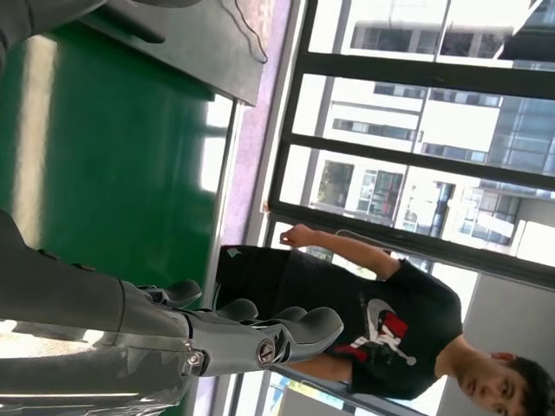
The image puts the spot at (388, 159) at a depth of 8.7 feet.
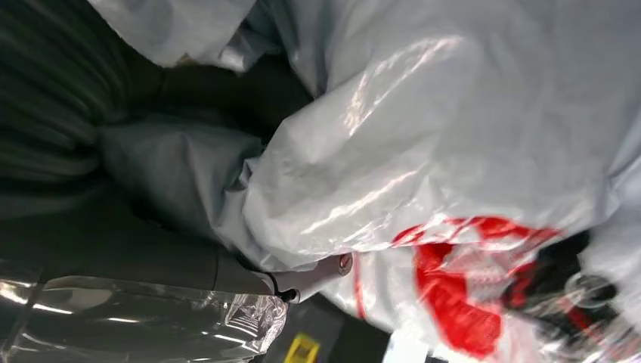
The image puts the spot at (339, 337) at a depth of 0.8 feet.
